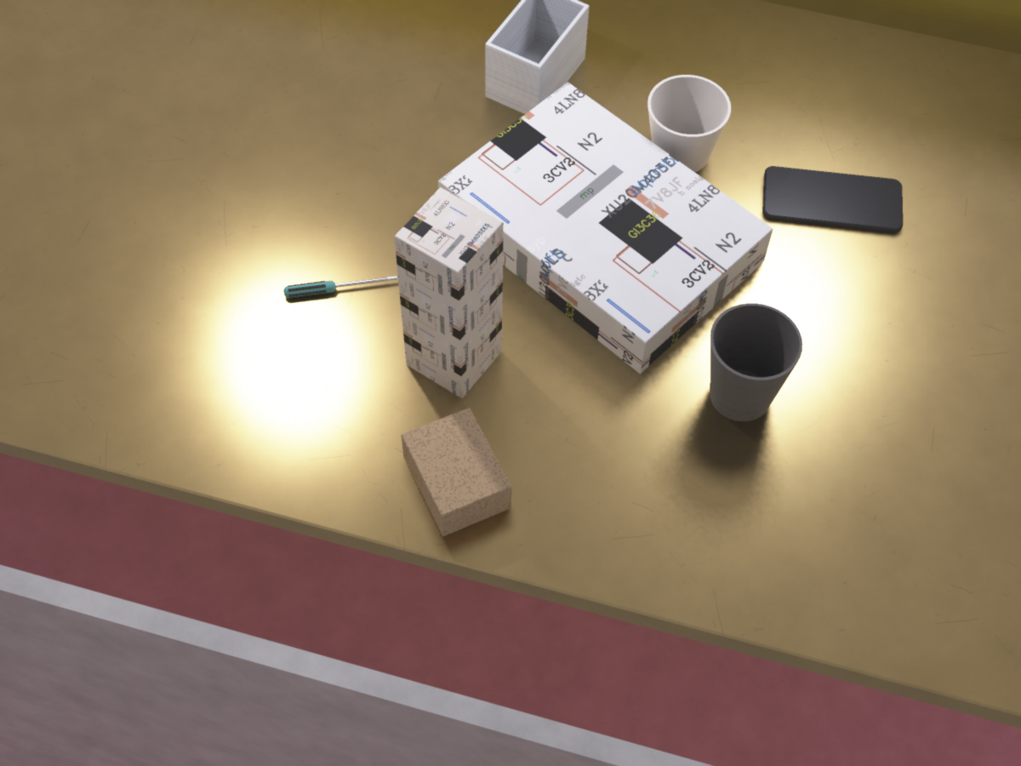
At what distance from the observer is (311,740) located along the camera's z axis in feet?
4.056

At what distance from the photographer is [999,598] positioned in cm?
128.3

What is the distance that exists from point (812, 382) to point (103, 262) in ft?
2.458

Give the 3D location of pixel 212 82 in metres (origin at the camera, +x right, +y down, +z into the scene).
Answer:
(-0.345, -0.347, 1.610)

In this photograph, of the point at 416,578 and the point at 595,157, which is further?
the point at 416,578

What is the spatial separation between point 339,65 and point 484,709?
2.793 ft

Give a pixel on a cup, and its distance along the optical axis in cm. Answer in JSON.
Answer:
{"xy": [750, 353], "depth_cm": 138.6}

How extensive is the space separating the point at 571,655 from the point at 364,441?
955mm

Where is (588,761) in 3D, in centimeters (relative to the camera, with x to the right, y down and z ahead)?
(6.0, 28.9, 106.6)

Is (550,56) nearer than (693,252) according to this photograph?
No

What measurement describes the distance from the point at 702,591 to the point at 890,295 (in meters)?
0.402

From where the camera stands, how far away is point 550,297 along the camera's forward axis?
1443 mm

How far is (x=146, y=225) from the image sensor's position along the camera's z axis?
1.499m

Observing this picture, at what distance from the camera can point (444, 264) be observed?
1214mm

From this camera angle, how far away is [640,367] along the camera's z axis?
1.397 metres

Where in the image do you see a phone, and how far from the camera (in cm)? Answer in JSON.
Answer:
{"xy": [833, 199], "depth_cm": 152.0}

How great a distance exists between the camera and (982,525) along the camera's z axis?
4.339ft

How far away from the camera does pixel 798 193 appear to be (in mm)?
1523

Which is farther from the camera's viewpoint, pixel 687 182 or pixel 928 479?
pixel 687 182
